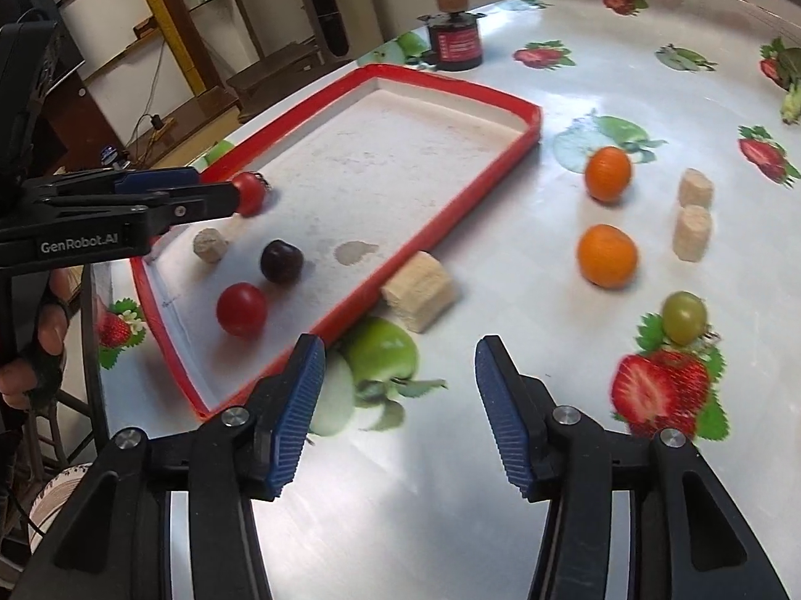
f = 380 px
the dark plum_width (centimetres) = 2.8
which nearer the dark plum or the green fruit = green fruit
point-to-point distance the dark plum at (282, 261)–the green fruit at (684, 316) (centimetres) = 22.8
